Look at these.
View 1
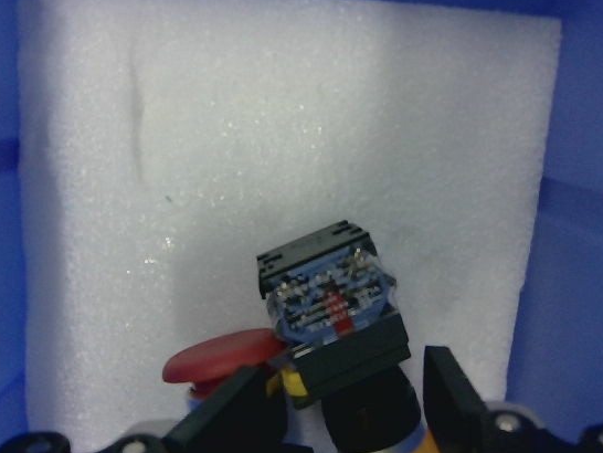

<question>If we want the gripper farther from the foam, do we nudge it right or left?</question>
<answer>right</answer>
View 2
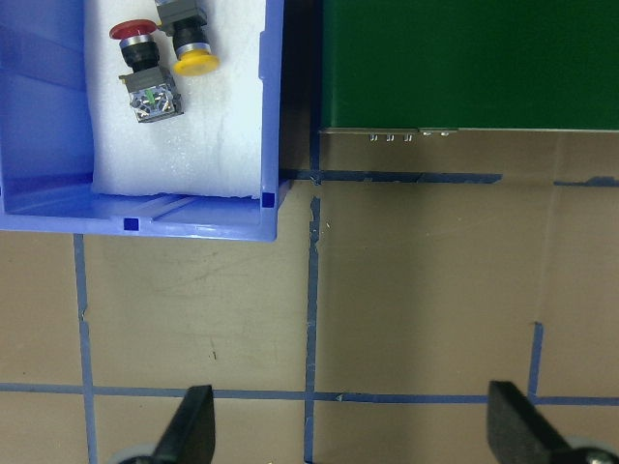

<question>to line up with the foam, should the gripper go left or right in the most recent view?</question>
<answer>left</answer>
